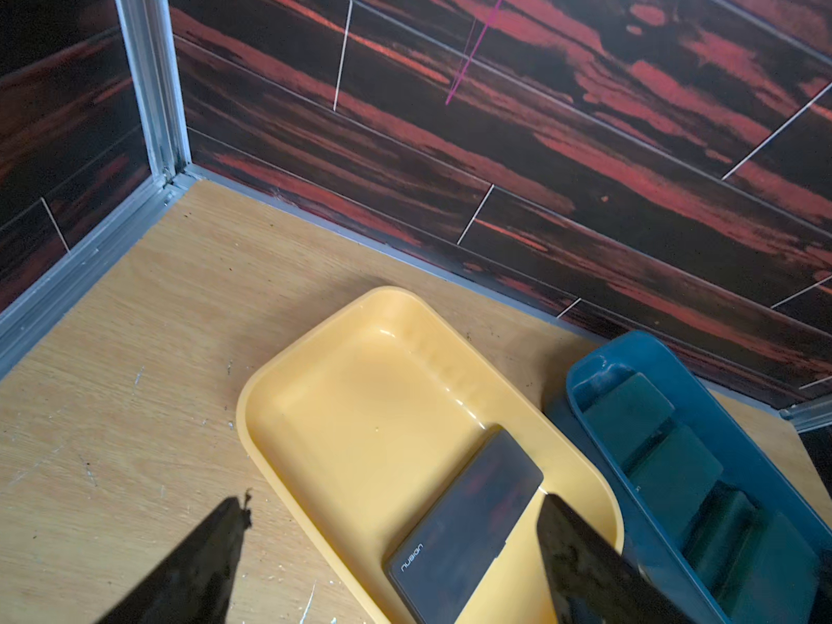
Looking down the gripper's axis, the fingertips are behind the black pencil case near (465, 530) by 6 inches.
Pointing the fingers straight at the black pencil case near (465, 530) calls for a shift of 3 inches to the right and 10 inches down.
